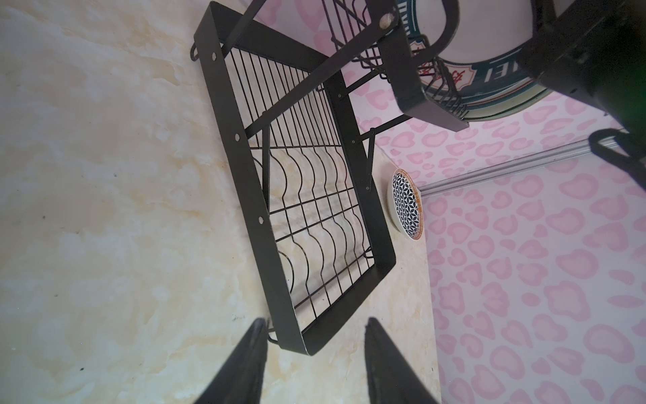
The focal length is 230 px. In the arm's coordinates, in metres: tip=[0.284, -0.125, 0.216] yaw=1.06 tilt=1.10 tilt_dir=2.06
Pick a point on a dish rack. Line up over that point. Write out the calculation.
Dish rack: pixel (244, 182)
Where the gripper would land: (165, 311)
Gap right in the picture ≈ 0.041 m
Gap up in the picture ≈ 0.132 m
Picture right, in the arm's axes = (cos(yaw), sin(yaw)) = (cos(1.06), sin(1.06)) = (0.489, 0.872)
Picture up, in the arm's axes = (-sin(yaw), cos(yaw)) = (-0.872, 0.489)
Move = gap right * picture right + gap up * picture up = 0.041 * (0.489, 0.872) + 0.132 * (-0.872, 0.489) = (-0.095, 0.100) m
New position = tip + move = (0.284, -0.125) + (-0.095, 0.100) = (0.189, -0.025) m
Length of the move = sqrt((-0.095)^2 + 0.100^2) = 0.138 m
Lined up already (within 0.02 m)? 0.138 >= 0.02, so no
